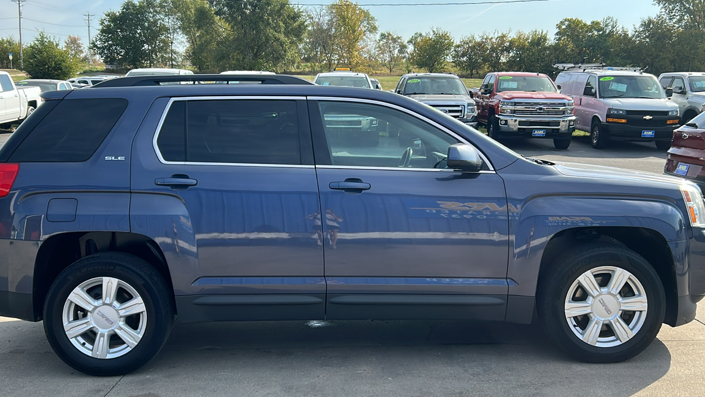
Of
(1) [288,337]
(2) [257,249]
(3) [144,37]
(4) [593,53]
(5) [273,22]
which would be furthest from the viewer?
(3) [144,37]

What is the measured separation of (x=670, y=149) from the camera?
9.39 m

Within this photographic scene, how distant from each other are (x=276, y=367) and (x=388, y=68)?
232 feet

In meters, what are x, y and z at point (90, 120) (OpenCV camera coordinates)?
(-1.72, -0.51, 4.02)

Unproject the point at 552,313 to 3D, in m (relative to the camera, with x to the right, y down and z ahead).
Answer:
(1.30, 0.74, 4.10)

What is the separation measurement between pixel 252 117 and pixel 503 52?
4894 centimetres

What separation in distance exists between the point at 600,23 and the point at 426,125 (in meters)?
50.1

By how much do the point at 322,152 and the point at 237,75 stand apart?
36.5 inches

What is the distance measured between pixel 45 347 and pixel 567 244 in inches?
149

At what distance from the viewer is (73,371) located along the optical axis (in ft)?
13.4

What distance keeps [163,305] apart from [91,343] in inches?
22.1

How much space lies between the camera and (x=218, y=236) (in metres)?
3.85

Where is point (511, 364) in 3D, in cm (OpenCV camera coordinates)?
(105, 110, 417)

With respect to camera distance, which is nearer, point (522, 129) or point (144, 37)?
point (522, 129)

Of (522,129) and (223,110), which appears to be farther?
(522,129)

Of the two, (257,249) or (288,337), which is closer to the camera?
(257,249)

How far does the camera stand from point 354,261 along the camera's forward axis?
393cm

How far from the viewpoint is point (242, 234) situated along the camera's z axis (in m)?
3.85

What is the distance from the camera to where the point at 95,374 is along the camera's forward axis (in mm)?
3930

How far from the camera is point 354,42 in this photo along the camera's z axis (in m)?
63.7

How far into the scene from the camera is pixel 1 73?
64.3 feet

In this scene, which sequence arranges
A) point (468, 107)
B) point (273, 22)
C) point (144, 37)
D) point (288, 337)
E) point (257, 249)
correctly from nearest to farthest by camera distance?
point (257, 249) < point (288, 337) < point (468, 107) < point (273, 22) < point (144, 37)

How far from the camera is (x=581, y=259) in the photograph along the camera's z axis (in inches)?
159
